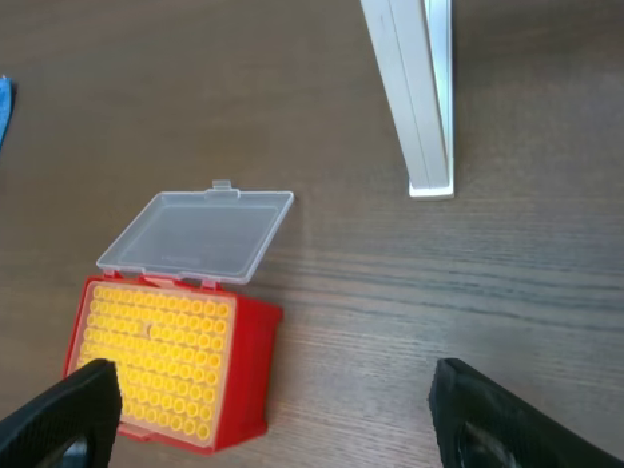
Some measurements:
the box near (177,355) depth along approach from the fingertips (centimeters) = 12
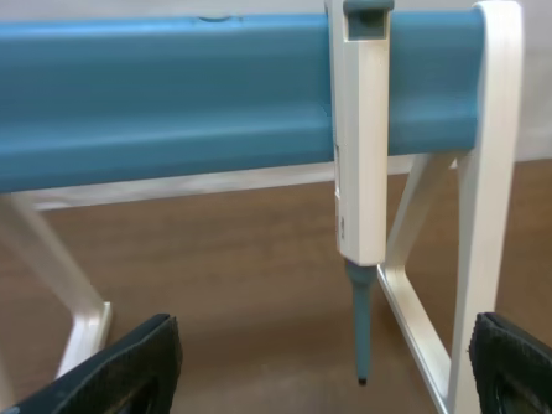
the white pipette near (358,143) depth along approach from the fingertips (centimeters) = 11
